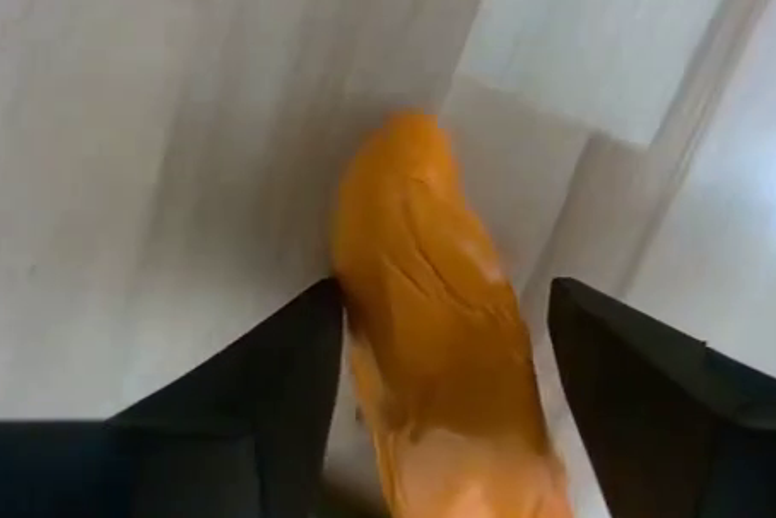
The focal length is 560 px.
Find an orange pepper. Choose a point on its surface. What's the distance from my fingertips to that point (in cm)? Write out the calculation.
Where the fingertips would meet: at (462, 309), depth ≈ 10.9 cm
Orange pepper: at (419, 294), depth ≈ 9.2 cm
Ahead = object depth - fingertip depth = 9.2 - 10.9 = -1.7 cm
Right of the fingertips ≈ -0.9 cm
Down from the fingertips ≈ -0.5 cm
Distance = √(ahead² + right² + down²) = √((-1.7)² + (-0.9)² + (-0.5)²) = 2.0 cm
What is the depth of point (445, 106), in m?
0.103
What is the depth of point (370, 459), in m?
0.126
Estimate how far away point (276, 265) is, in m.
0.108
